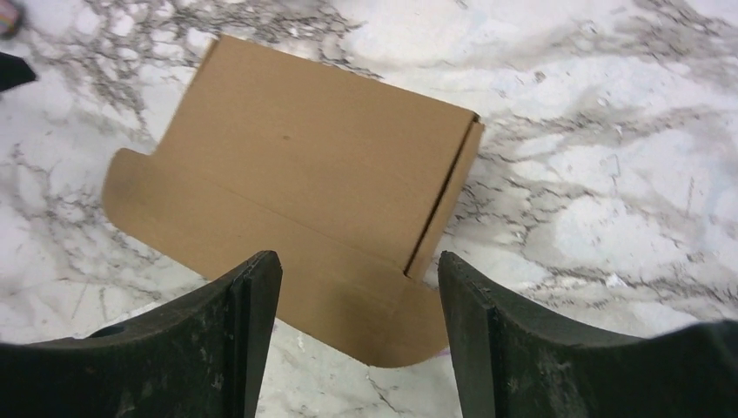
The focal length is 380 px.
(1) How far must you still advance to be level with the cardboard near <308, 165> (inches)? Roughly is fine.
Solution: Around 3 in forward.
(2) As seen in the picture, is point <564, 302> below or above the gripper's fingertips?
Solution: Point <564, 302> appears below the gripper's fingertips in the picture.
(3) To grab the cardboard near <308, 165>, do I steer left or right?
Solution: Looks like left.
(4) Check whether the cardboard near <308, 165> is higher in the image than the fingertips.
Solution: Yes.
